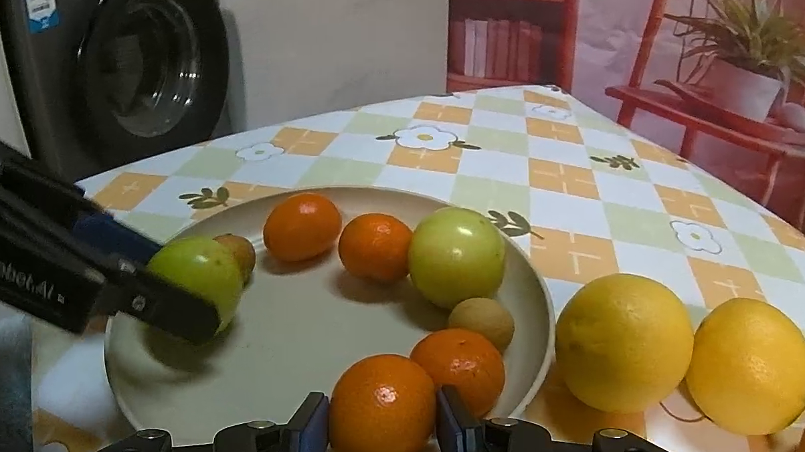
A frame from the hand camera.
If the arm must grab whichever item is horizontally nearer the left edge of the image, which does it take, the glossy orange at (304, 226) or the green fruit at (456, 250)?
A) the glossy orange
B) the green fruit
A

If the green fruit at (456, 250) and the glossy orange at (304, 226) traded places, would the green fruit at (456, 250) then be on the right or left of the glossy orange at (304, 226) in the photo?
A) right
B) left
B

